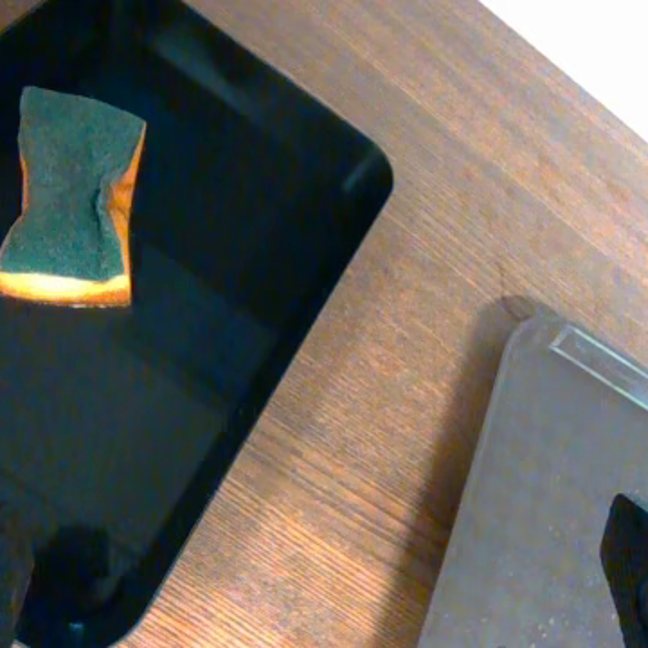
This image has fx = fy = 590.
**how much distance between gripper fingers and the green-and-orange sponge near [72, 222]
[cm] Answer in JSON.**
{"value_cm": 20.5}

